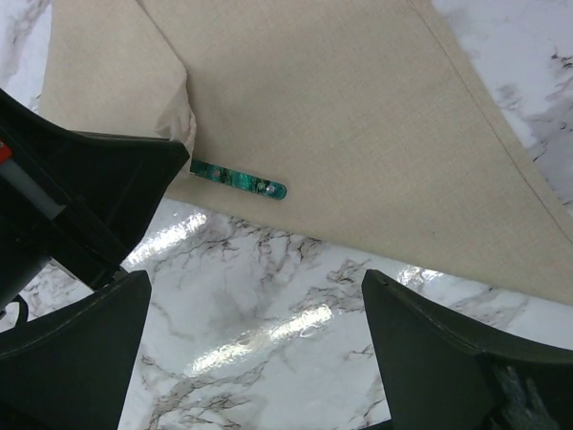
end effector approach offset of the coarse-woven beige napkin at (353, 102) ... 171 mm
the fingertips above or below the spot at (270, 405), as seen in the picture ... Above
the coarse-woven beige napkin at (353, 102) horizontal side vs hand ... Right
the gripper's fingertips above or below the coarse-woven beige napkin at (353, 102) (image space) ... Below
